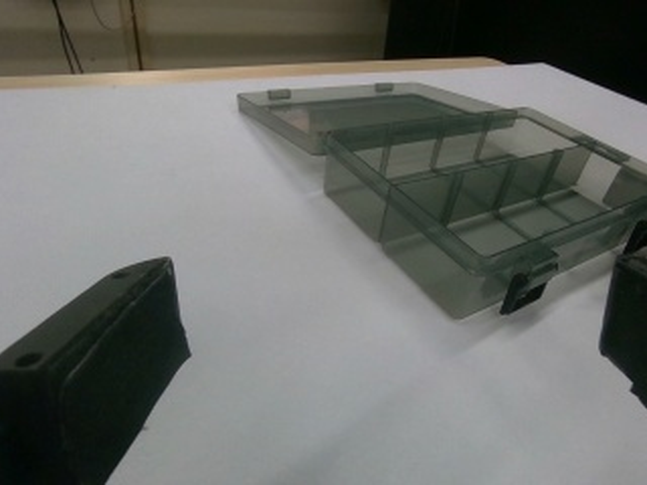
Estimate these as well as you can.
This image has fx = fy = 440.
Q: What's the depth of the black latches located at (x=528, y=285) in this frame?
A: 19.9 centimetres
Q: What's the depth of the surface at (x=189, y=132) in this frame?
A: 33.1 centimetres
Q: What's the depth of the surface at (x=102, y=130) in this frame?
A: 31.7 centimetres
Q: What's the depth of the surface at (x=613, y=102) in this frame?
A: 52.7 centimetres
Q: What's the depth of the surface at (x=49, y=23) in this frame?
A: 123.6 centimetres
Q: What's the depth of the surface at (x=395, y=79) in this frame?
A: 50.0 centimetres
